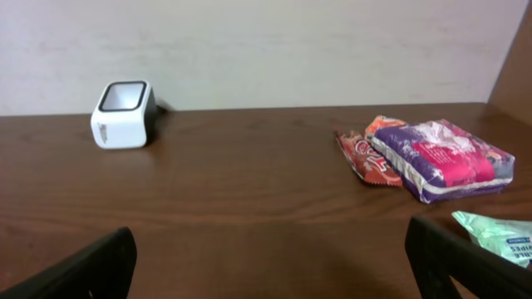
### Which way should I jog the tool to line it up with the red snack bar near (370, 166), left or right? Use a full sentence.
To bring the tool in line with the red snack bar near (370, 166), nudge it right.

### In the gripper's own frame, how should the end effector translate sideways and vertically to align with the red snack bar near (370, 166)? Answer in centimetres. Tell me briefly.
You'd move 14.4 cm to the right and 10.4 cm down.

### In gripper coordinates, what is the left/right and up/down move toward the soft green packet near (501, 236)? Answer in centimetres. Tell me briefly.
Go 22.3 cm to the right and 10.8 cm down.

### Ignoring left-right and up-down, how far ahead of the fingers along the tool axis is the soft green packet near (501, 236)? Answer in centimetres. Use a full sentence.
The forward distance from the fingertips along the tool axis to the soft green packet near (501, 236) is 12.4 cm.

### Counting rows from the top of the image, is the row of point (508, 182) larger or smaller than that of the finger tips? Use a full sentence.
The row number is smaller for point (508, 182).

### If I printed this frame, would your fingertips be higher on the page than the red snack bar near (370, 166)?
No.

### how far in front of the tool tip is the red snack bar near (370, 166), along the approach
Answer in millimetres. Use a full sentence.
The remaining forward travel before the fingers are even with the red snack bar near (370, 166) is 254 mm.

